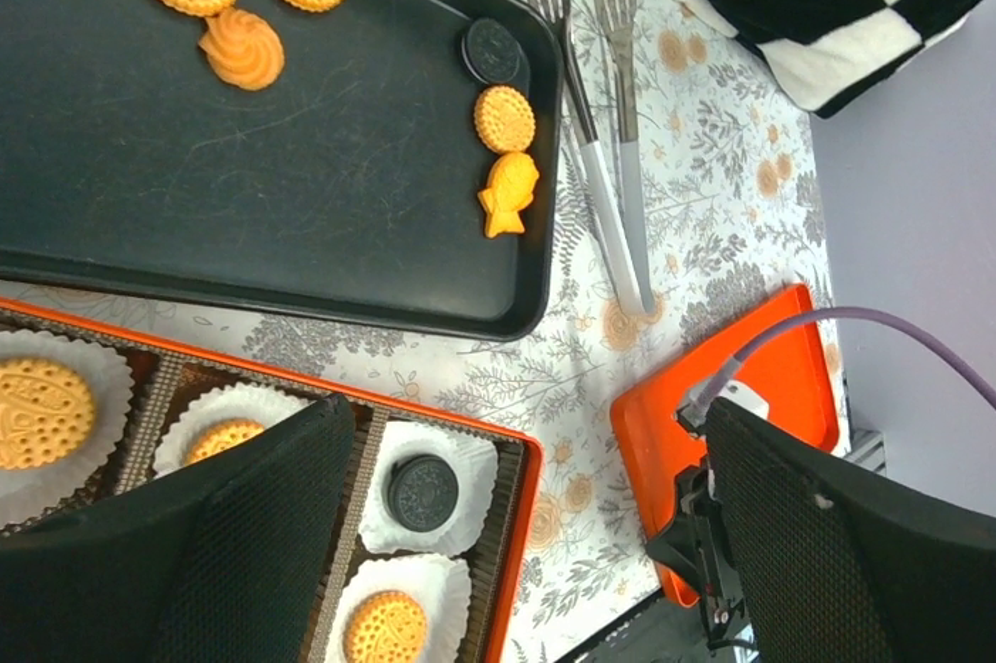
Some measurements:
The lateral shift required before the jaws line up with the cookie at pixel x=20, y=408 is 0.220 m to the left.
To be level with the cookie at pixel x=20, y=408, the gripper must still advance 0.058 m.
